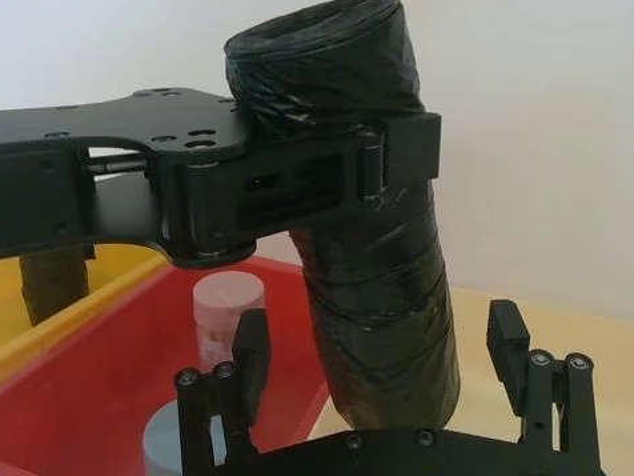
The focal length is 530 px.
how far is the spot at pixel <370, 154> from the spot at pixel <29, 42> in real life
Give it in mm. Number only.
604
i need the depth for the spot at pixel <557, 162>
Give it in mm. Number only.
404
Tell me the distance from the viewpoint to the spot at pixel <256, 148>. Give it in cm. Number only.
11.2
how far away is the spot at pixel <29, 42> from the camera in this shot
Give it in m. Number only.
0.591
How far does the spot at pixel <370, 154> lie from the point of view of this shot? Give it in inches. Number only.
4.9
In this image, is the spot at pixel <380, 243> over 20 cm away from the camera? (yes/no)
no
